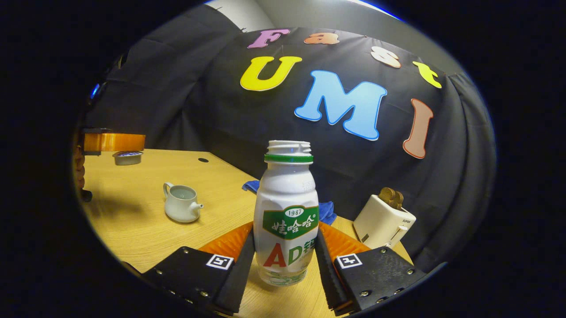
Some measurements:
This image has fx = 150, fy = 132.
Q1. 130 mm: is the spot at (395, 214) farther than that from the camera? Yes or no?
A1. yes

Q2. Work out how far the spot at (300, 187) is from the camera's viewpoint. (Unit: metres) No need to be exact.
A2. 0.10 m

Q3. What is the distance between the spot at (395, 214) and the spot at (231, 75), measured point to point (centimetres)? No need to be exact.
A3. 101 cm

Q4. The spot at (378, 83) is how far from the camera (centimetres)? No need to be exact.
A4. 42 cm

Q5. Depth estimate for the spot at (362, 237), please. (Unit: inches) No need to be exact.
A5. 13 in

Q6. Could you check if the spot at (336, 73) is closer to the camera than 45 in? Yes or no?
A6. yes

